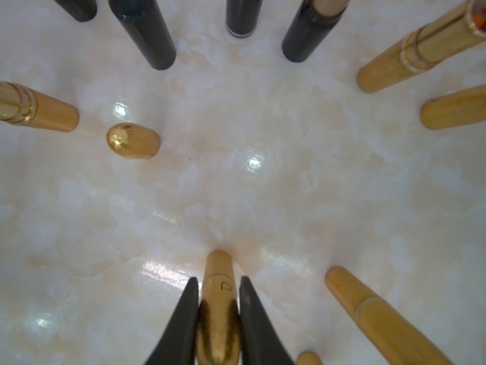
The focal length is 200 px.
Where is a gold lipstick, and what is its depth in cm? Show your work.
Pixel: (446, 39)
Opposite edges: (424, 26), (442, 60)
Apparent size = sqrt((442 - 424)^2 + (60 - 26)^2) = 38 px
Physical size: about 1.6 cm
Distance from the camera = focal length * physical size / apparent size = 200 * 1.6 / 38 = 8.4 cm
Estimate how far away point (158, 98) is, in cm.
13.5
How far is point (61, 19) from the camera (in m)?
0.133
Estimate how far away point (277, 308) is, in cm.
14.0
